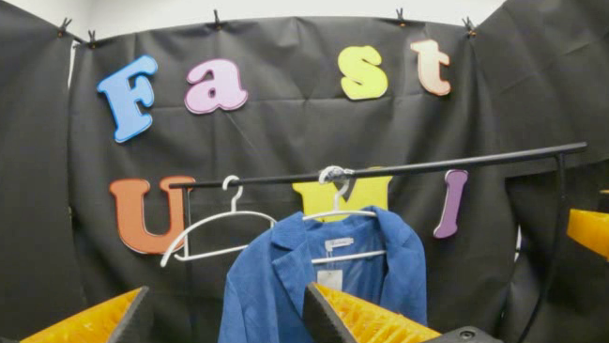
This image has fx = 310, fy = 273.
Does the point at column 257, row 272 fall at a range of less than 20cm from the camera?
(A) No
(B) Yes
A
The point at column 250, row 311 — depth?
(A) 22.1cm
(B) 48.2cm
B
Say how far the point at column 464, row 192 is from the point at column 388, row 26.
(A) 17.4cm
(B) 77.7cm
(C) 8.2cm
(D) 36.7cm
B
Could you work out the distance between the point at column 403, row 103 and the point at column 73, row 172?
(A) 121.5cm
(B) 67.6cm
(C) 218.4cm
(D) 37.6cm
A
Along the viewing direction, how far away is the point at column 464, row 192?
(A) 96.7cm
(B) 67.5cm
(C) 47.2cm
A
depth check: the point at column 73, row 172 vs the point at column 388, row 26, which is farther
(A) the point at column 73, row 172
(B) the point at column 388, row 26
B
